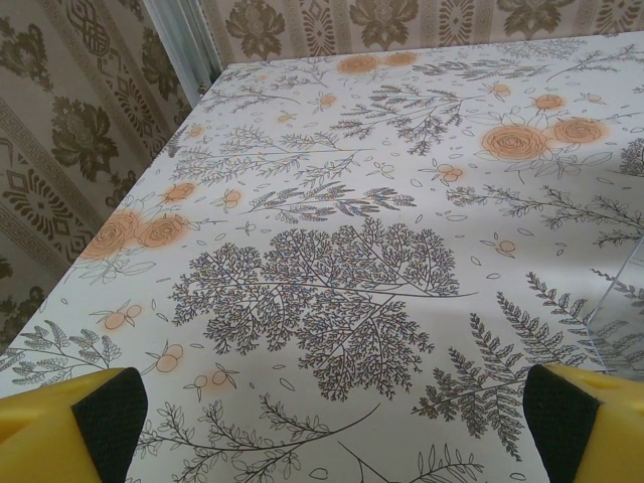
### What's the distance to the spot at pixel (300, 35) from the camera position?
42.4 cm.

### What's the distance to the spot at pixel (597, 136) from the camera position?
25.0 cm.

### What's the distance to the spot at pixel (64, 36) from the camera position?
31.1 cm.

### What's the distance to the spot at pixel (437, 247) from the camera position?
21.2 cm.

